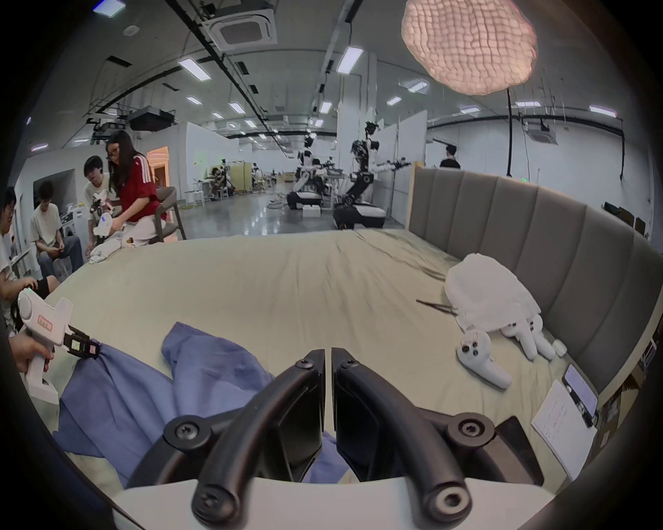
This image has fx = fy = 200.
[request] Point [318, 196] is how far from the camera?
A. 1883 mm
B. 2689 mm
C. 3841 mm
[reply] C
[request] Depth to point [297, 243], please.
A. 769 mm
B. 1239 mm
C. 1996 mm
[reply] A
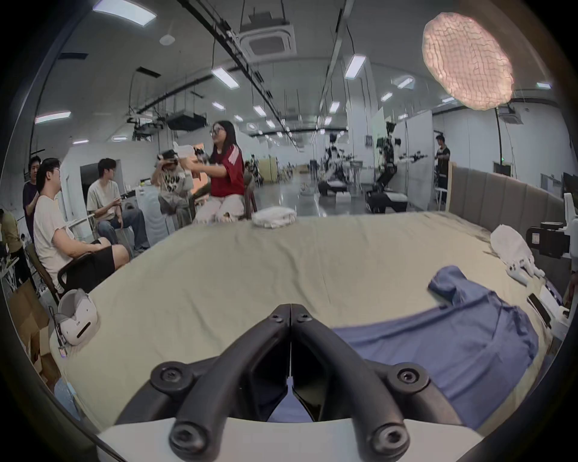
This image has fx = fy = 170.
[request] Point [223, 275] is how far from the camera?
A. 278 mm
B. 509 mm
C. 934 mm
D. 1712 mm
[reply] B
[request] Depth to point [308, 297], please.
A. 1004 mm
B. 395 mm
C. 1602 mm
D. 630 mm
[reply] B
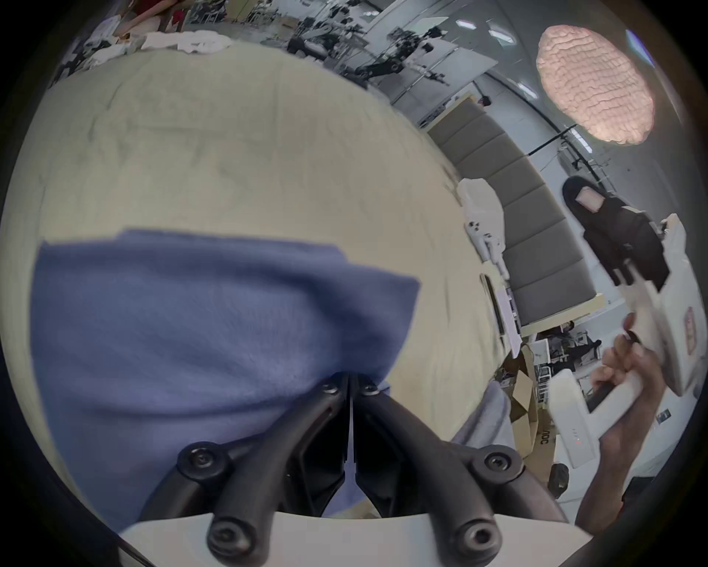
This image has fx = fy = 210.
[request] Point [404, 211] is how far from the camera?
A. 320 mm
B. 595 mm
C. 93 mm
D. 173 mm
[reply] A
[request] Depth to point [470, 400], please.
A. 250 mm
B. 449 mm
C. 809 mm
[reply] A
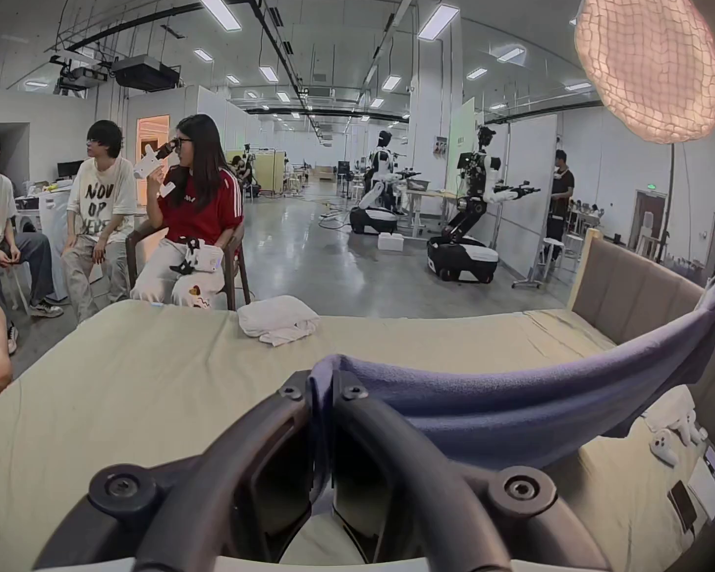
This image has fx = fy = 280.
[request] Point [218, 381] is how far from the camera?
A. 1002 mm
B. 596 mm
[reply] B
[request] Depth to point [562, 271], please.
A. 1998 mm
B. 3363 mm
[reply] B
